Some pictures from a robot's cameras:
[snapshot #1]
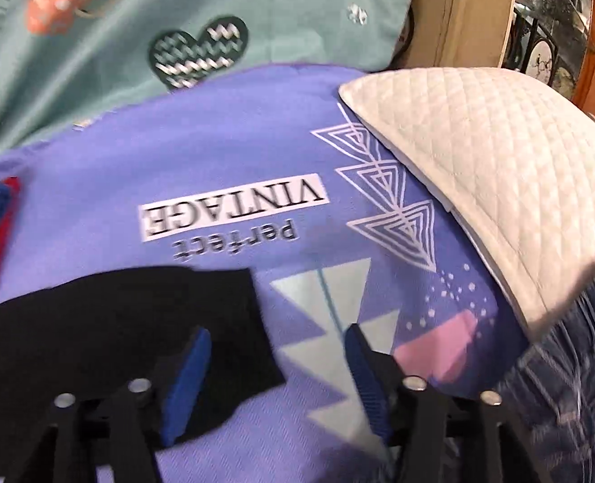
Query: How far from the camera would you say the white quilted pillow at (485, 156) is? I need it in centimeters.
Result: 20.0 cm
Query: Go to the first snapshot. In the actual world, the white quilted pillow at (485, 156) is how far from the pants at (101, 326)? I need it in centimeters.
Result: 34.9 cm
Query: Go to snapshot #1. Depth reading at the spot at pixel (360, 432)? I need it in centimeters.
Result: 15.1 cm
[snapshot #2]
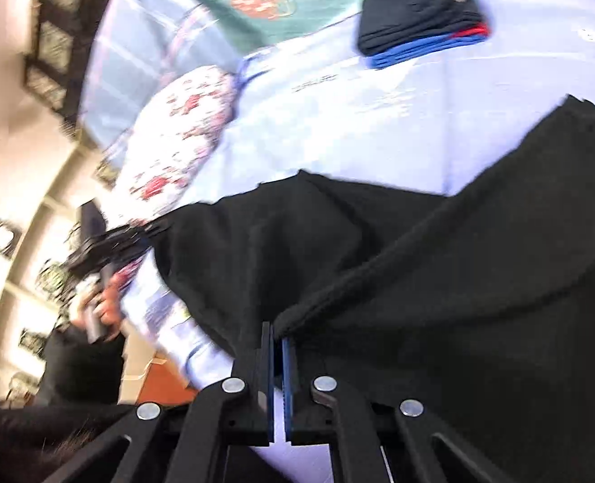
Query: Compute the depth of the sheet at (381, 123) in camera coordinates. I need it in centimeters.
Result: 35.5 cm
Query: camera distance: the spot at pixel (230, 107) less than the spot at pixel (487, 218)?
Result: Nope
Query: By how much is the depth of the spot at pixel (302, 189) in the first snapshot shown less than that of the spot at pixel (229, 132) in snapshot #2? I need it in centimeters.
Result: 43.7 cm
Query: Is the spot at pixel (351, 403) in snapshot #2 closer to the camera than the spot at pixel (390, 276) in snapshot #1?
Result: Yep
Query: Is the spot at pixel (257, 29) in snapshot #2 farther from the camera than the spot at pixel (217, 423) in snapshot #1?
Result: Yep
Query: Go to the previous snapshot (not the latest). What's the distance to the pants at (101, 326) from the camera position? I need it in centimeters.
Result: 16.4 cm
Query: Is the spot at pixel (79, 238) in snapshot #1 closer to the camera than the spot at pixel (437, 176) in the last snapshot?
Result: Yep
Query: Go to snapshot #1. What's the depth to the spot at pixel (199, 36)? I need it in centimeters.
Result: 31.3 cm
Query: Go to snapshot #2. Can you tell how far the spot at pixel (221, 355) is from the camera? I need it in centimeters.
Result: 29.1 cm
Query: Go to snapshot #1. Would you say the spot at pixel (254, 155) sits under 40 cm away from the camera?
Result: Yep
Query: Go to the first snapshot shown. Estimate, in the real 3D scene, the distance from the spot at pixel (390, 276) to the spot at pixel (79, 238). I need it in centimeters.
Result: 28.7 cm
